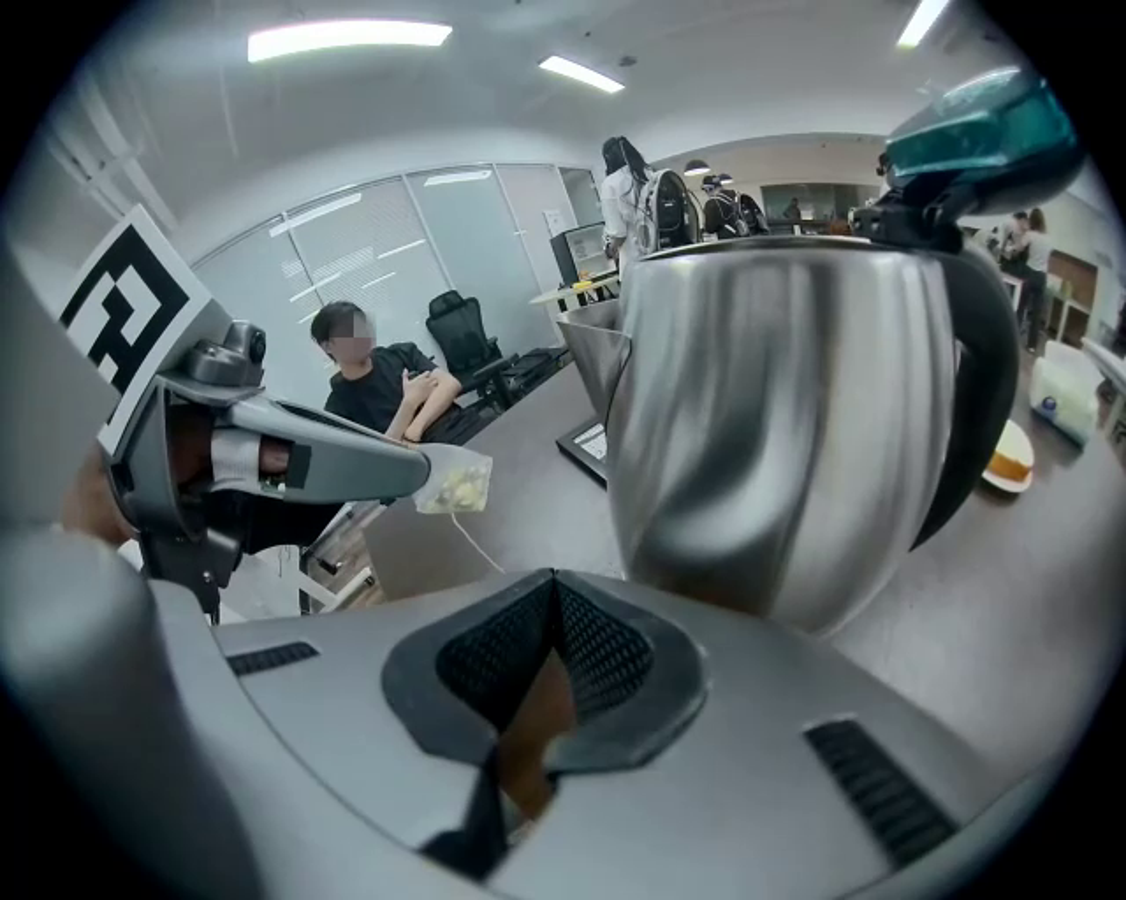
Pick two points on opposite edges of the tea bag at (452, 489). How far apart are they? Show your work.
Physical span ~ 4.2 cm
Edge pixels: (452, 445), (452, 514)
Span in the image = 514 - 445 = 69 px
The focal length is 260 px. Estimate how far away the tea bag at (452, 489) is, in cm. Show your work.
Depth = focal length * physical span / span in the image = 260 * 4.2 / 69 = 15.8 cm
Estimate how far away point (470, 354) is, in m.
2.305
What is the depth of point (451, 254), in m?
2.248
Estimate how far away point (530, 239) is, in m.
2.811
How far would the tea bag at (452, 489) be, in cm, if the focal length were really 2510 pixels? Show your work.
Depth = focal length * physical span / span in the image = 2510 * 4.2 / 69 = 152.8 cm
